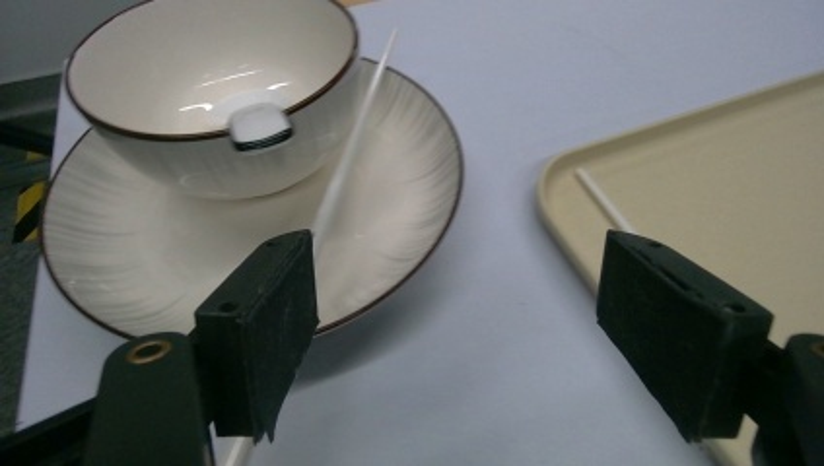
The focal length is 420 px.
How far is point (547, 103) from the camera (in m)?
0.266
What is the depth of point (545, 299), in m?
0.187
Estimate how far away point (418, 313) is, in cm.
18.3
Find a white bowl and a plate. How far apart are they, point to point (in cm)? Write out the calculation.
White bowl: at (205, 78), depth ≈ 21.1 cm
Plate: at (144, 245), depth ≈ 19.3 cm
Offset in the image plane ≈ 8.6 cm
Depth offset = 21.1 - 19.3 = 1.8 cm
Straight-line distance = √(offset in the image plane² + depth offset²) = √(8.6² + 1.8²) = 8.8 cm
